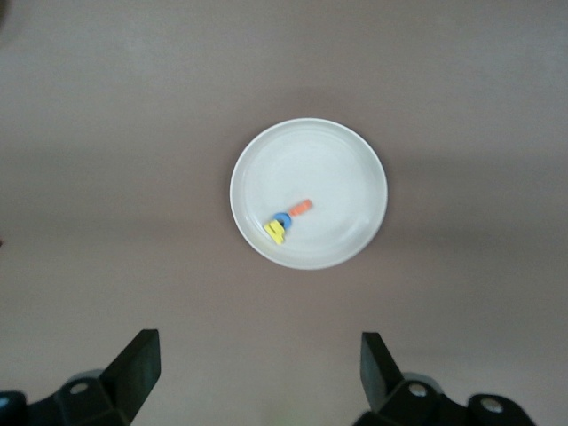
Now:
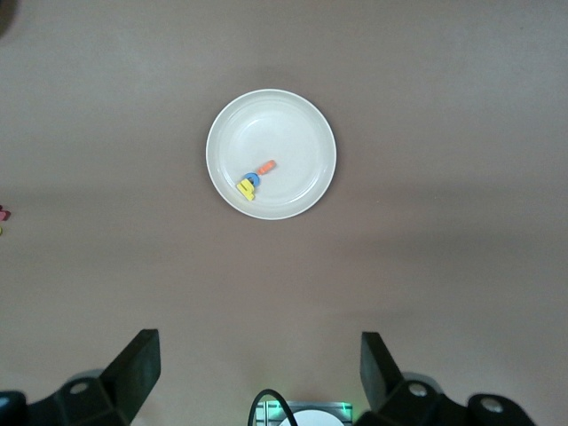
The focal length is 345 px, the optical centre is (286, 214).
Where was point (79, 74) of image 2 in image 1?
[81, 89]
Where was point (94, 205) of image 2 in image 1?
[97, 239]
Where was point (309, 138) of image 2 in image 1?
[354, 175]
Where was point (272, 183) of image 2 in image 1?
[306, 226]
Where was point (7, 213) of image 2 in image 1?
out of view
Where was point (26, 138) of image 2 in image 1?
[19, 159]
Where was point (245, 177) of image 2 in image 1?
[274, 218]
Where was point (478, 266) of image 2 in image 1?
[542, 329]
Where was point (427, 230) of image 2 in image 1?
[485, 286]
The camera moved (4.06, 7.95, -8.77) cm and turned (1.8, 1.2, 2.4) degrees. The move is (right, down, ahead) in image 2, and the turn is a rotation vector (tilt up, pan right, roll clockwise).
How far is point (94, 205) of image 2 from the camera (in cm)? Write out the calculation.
Match in image 1: (97, 239)
Lens distortion: small
With the camera's turn undone = (97, 239) rotated by (-1.8, -1.2, -2.4) degrees = (88, 258)
Shift in y = 258 - 205 = 53 px
Pixels from centre = 258 - 214 = 44 px
Depth = (focal length * move down - pixels from centre * move ahead) / shift = (345 * 7.95 - 44 * (-8.77)) / 53 = (2742.75 - (-385.88)) / 53 = 3128.63 / 53 = 59.0 cm
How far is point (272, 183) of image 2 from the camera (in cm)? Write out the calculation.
Match in image 1: (306, 226)
Lens distortion: small
With the camera's turn undone = (306, 226) rotated by (-1.8, -1.2, -2.4) degrees = (299, 236)
Shift in y = 236 - 183 = 53 px
Pixels from centre = 236 - 214 = 22 px
Depth = (focal length * move down - pixels from centre * move ahead) / shift = (345 * 7.95 - 22 * (-8.77)) / 53 = (2742.75 - (-192.94)) / 53 = 2935.69 / 53 = 55.4 cm
